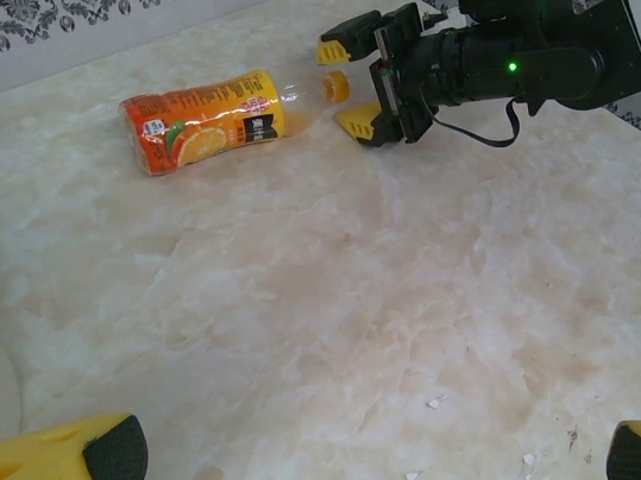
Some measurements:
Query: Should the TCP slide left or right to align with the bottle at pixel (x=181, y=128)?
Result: left
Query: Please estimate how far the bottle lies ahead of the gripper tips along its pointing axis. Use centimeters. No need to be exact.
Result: 32
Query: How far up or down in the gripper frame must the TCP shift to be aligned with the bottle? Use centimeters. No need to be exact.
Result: 1 up
